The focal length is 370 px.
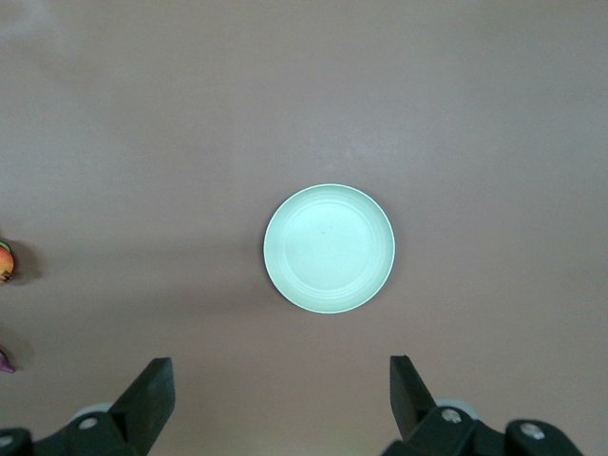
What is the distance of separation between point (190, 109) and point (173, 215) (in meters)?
0.183

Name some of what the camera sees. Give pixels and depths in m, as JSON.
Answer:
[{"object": "pale green plate", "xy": [330, 247], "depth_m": 0.644}]

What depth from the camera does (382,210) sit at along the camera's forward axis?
24.50 inches

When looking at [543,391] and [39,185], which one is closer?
[39,185]

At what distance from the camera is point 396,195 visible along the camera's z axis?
64.1cm

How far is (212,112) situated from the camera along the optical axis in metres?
0.622

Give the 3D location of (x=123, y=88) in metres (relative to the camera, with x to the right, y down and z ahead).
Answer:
(-0.308, -0.238, 0.616)

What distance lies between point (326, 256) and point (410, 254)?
0.151 metres

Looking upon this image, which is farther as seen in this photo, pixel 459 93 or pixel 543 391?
pixel 543 391

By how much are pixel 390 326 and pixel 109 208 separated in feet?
1.777

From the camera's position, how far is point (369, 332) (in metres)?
0.669

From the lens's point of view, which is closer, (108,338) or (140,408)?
(140,408)

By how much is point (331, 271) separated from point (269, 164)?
0.214m

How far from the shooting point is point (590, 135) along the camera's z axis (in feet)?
2.073

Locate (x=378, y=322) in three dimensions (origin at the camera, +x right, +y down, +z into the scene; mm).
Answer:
(131, 169, 667)

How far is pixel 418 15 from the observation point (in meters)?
0.607

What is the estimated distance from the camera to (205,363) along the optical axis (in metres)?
0.672

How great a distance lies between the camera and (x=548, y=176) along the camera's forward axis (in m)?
0.640
